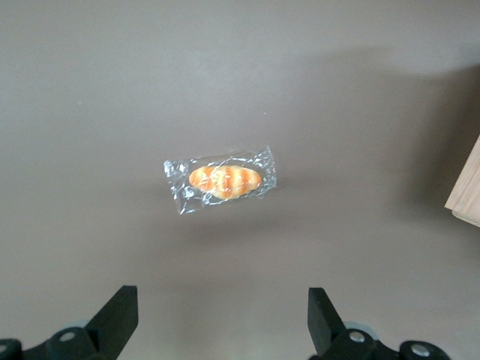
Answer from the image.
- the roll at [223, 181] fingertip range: 37 centimeters
